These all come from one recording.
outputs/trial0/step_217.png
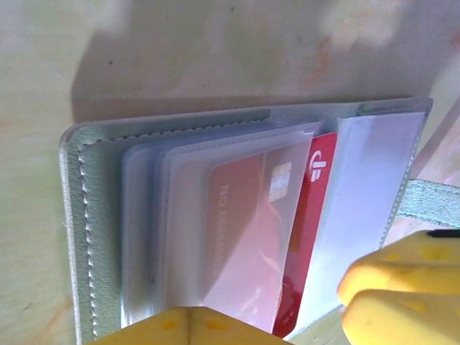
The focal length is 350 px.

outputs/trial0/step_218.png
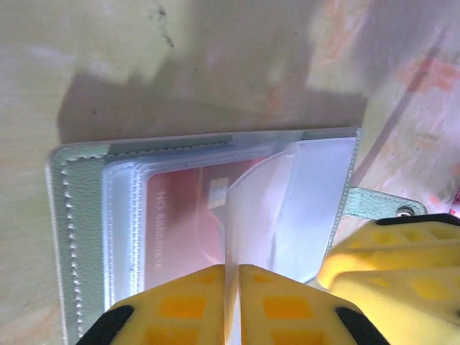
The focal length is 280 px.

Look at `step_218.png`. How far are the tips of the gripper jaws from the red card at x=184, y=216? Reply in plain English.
Distance from the claw tips to the red card at x=184, y=216 is estimated at 23 millimeters.
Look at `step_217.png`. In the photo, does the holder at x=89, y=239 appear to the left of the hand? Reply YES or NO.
YES
